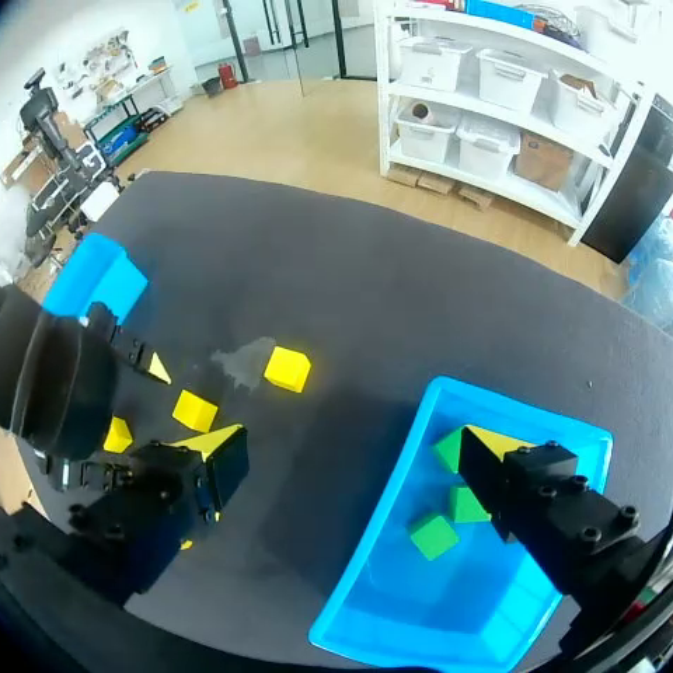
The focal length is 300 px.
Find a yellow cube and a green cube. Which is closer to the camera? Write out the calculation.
Yellow cube: at (288, 370), depth ≈ 25.2 cm
Green cube: at (433, 536), depth ≈ 17.8 cm
Compare the depths: 17.8 < 25.2
Closer to the camera: green cube
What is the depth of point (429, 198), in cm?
138.0
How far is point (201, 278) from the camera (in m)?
0.340
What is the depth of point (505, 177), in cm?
121.4
